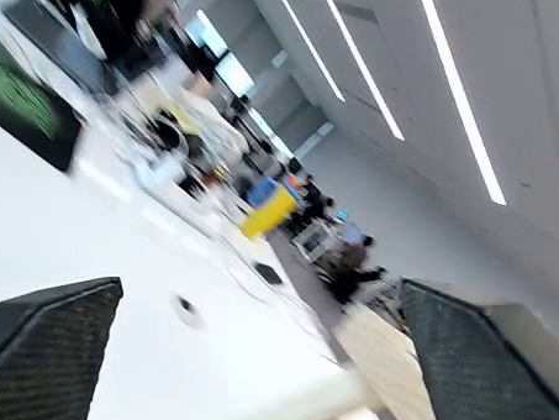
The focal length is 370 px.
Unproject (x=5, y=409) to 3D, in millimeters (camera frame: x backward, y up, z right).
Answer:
(-52, -31, -43)

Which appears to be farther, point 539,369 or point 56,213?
point 56,213

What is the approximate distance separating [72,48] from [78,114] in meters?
0.360

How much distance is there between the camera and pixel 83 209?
50.7cm

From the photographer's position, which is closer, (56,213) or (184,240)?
(56,213)

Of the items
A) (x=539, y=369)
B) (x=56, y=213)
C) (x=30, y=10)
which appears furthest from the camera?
(x=30, y=10)

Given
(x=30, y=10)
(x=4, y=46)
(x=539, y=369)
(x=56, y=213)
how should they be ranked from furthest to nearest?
(x=30, y=10) → (x=4, y=46) → (x=56, y=213) → (x=539, y=369)

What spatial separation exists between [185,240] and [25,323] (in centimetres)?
70.6

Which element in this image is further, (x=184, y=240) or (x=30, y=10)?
(x=30, y=10)

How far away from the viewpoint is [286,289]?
113.5 centimetres

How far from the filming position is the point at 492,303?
0.071 metres

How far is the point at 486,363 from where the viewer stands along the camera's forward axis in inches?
2.49

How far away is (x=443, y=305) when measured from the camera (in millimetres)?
79

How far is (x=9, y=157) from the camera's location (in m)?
0.455

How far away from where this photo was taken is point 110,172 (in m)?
0.678

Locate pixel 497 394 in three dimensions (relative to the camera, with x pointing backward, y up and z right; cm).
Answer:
(-6.0, -3.0, 3.6)

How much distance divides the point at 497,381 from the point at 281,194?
1.126m

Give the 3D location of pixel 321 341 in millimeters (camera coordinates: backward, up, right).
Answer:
(-1042, -379, 122)

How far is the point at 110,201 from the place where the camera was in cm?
59.4

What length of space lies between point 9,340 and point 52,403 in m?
0.018

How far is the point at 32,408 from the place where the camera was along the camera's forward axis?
5.9 centimetres

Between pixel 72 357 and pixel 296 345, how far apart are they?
0.826 metres

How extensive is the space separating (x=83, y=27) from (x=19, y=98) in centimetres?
72.2
